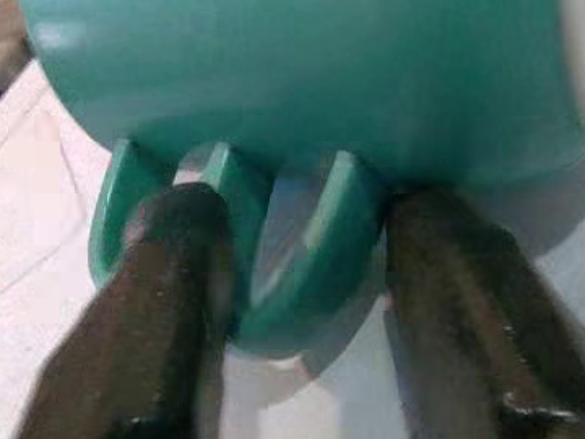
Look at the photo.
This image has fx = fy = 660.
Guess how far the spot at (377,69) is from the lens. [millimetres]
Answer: About 80 millimetres
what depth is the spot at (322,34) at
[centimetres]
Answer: About 8.2 centimetres
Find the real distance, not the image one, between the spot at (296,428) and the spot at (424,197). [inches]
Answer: About 1.6 inches
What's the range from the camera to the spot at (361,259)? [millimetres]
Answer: About 104 millimetres
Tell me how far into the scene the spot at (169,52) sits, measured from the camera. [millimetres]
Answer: About 96 millimetres
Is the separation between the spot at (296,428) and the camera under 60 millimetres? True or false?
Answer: False
